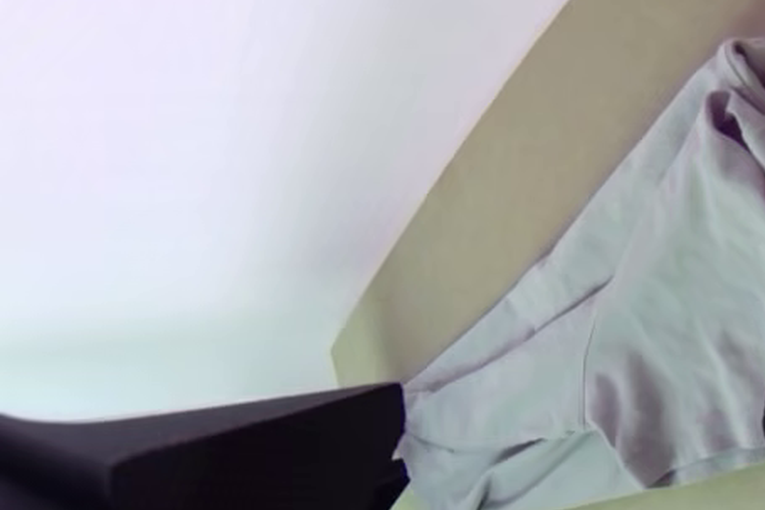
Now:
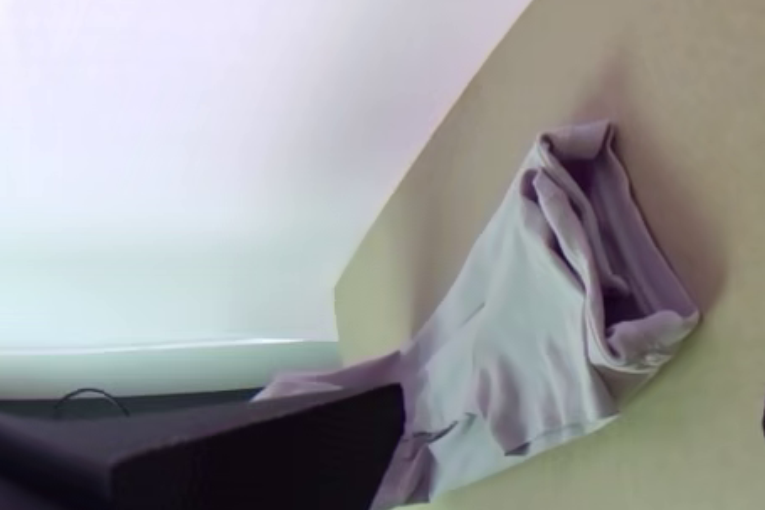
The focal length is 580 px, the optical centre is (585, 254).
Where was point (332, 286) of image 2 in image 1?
[326, 347]
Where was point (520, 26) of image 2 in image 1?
[486, 114]
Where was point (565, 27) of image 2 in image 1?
[531, 122]
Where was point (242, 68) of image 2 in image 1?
[217, 174]
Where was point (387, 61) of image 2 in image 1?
[358, 153]
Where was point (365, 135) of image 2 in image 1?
[345, 218]
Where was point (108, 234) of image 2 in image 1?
[103, 326]
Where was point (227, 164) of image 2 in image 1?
[213, 256]
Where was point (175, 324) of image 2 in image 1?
[176, 393]
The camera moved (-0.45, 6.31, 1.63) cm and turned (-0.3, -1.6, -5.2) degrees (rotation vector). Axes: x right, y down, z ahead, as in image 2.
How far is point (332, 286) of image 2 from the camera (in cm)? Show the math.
Same point in image 1: (326, 347)
Lens distortion: too large to triangulate
Estimated depth ≈ 96.0 cm
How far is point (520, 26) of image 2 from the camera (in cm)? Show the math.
Same point in image 1: (486, 114)
Lens distortion: too large to triangulate
Estimated depth ≈ 44.6 cm
